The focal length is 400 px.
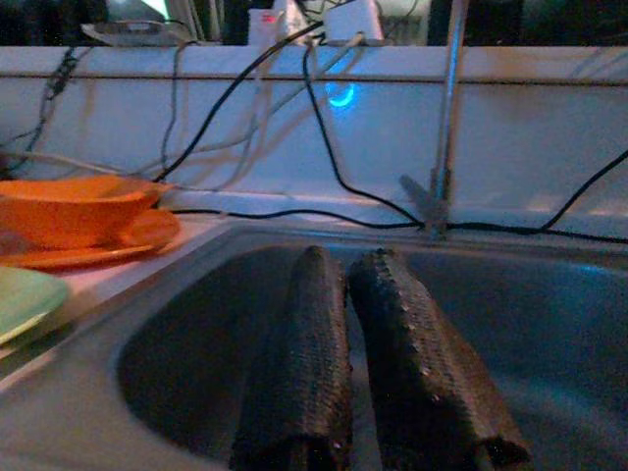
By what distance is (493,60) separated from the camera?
0.463 meters

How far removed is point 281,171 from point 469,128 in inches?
10.10

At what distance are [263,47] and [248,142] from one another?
0.125 metres

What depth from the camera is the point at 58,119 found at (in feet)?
1.956

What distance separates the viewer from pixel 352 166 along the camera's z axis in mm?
529

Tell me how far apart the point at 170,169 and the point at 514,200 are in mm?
452

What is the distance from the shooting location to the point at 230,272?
41.9cm

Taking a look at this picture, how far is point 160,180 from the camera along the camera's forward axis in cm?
54.4

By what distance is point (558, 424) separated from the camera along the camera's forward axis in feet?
1.315

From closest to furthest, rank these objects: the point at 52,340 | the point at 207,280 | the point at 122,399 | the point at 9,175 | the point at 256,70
the point at 122,399 → the point at 52,340 → the point at 207,280 → the point at 256,70 → the point at 9,175

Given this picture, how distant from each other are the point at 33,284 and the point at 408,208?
41.8cm

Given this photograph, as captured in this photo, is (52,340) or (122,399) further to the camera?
(52,340)

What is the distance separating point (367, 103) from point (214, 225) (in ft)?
0.850

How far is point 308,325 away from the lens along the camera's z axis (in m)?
0.067

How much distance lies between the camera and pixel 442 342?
0.210ft

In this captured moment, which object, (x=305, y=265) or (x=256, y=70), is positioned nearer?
(x=305, y=265)

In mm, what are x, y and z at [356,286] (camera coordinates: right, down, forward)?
(11, 13, 90)

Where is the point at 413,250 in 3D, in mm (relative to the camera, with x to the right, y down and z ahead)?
(117, 23, 443)

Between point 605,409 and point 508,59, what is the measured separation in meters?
0.393

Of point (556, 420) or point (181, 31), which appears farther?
point (181, 31)

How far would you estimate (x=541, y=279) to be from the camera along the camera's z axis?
416 millimetres

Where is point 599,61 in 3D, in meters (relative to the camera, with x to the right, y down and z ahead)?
(0.332, -0.194, 0.445)

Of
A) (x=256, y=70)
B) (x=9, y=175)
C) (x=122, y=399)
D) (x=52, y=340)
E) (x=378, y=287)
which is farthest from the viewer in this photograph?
(x=9, y=175)
